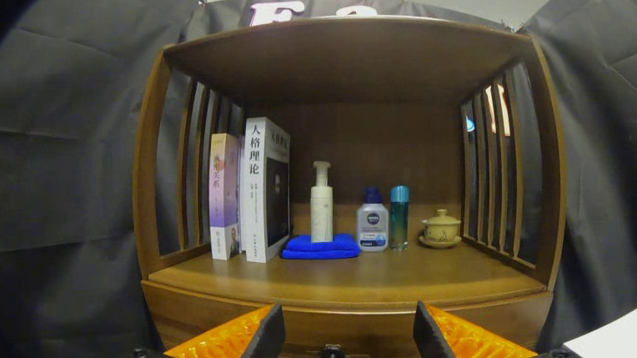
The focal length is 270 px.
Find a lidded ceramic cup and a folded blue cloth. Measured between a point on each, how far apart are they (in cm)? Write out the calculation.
Lidded ceramic cup: pixel (441, 229), depth ≈ 51.3 cm
Folded blue cloth: pixel (320, 249), depth ≈ 45.5 cm
Difference across the image ≈ 22.9 cm
Depth difference = 51.3 - 45.5 = 5.8 cm
Straight-line distance = √(difference across the image² + depth difference²) = √(22.9² + 5.8²) = 23.6 cm
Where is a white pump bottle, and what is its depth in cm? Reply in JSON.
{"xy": [322, 204], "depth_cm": 51.1}
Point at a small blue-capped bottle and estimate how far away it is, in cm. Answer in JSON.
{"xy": [371, 222], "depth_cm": 50.3}
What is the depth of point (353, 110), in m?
0.62
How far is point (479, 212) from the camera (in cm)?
50.9
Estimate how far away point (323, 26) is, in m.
0.28
